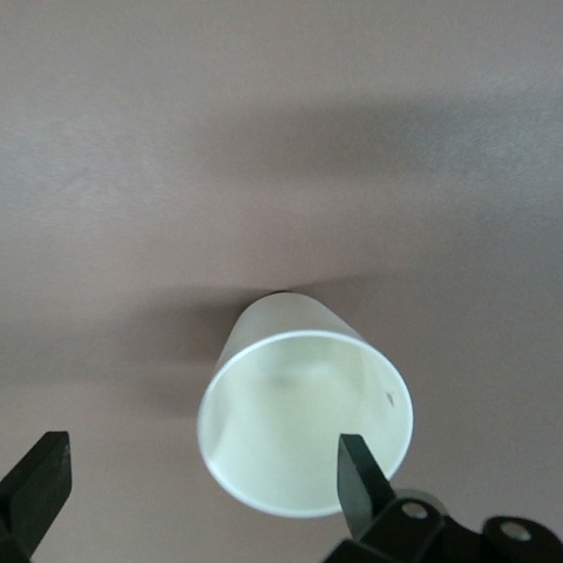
1. For the cup seen at <300, 381>, give the up-or-down offset from the gripper's boresight in the wrist image. No need to be exact.
5 mm up relative to the gripper axis.
2. Which way must you shift to be aligned with the cup seen at <300, 381>: left or right?
Pretty sure it's right.
